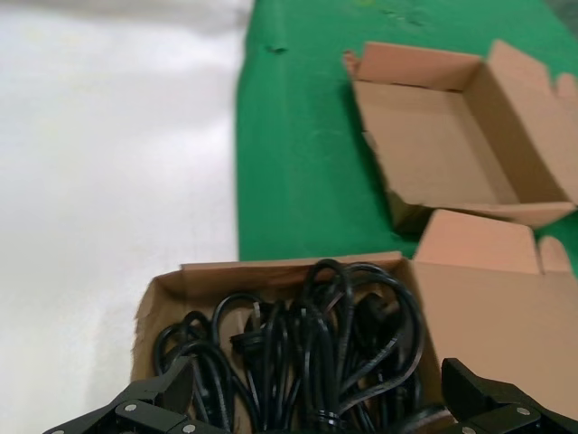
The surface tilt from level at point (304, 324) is 60 deg.
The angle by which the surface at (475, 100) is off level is 81 deg.
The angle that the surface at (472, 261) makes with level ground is 29 deg.
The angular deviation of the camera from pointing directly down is 33 deg.
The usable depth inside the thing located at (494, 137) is 5.1 centimeters.
